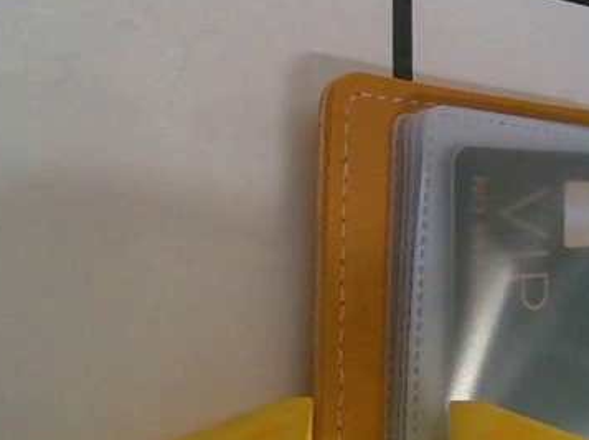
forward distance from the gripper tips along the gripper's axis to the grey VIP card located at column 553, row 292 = 2.7 cm
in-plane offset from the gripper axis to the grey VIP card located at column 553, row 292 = Right 3.1 cm; up 0.6 cm
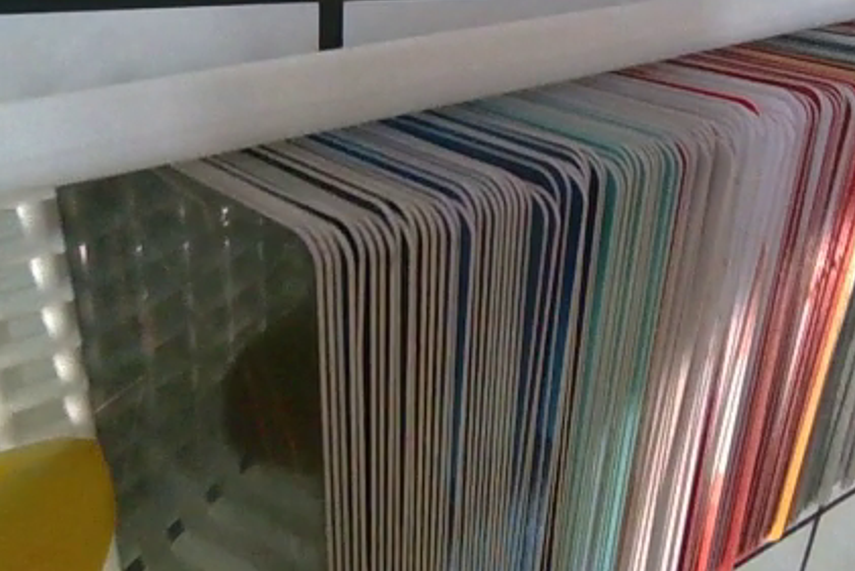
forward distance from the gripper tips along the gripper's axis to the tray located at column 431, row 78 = 1.5 cm
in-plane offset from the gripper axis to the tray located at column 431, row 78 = Left 0.6 cm; up 4.3 cm
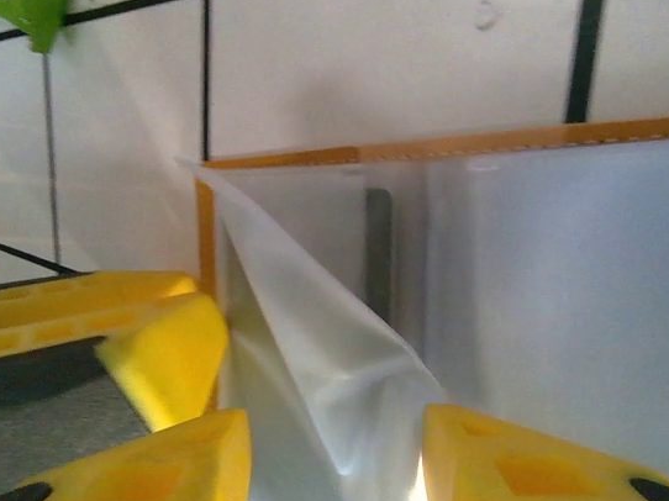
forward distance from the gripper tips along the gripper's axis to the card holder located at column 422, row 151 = 3.4 cm
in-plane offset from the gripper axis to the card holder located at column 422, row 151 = Right 1.9 cm; up 4.6 cm
